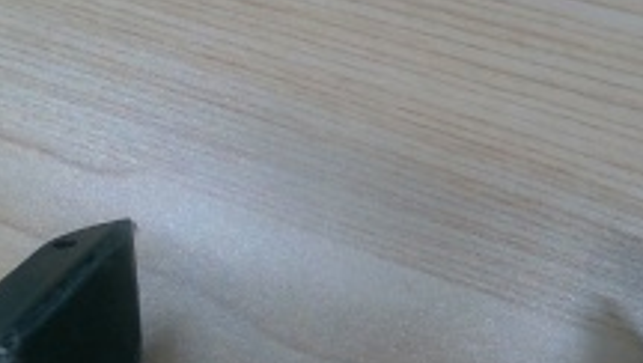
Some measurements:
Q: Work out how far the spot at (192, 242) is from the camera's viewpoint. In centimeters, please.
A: 11.1 cm
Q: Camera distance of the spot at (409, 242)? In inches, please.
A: 4.4 in
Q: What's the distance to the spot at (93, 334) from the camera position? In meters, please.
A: 0.077 m
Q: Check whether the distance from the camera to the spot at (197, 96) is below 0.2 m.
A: yep
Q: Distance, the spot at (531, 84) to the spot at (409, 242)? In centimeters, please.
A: 4.4 cm
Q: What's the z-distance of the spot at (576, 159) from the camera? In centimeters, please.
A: 11.9 cm
